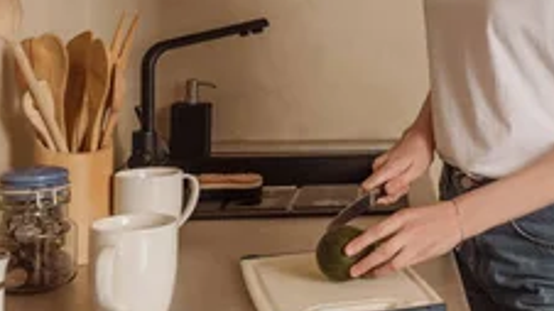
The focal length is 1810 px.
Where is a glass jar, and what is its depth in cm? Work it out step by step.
Position in the image: (35, 228)
Edges: (33, 167), (37, 292)
Apparent size = sqrt((37 - 33)**2 + (292 - 167)**2) = 125 px
Real size ~ 12.4 cm
Distance from the camera = focal length * real size / apparent size = 1810 * 12.4 / 125 = 179.6 cm
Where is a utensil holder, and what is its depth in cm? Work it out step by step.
Position in the image: (82, 189)
Edges: (77, 153), (89, 260)
Apparent size = sqrt((89 - 77)**2 + (260 - 153)**2) = 108 px
Real size ~ 11.8 cm
Distance from the camera = focal length * real size / apparent size = 1810 * 11.8 / 108 = 197.8 cm
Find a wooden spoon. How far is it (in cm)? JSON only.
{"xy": [6, 25], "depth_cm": 184.4}
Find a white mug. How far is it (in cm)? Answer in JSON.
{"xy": [133, 270], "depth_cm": 162.7}
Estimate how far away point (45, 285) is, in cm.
181.0
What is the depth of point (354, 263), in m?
1.800
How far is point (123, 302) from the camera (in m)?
1.629
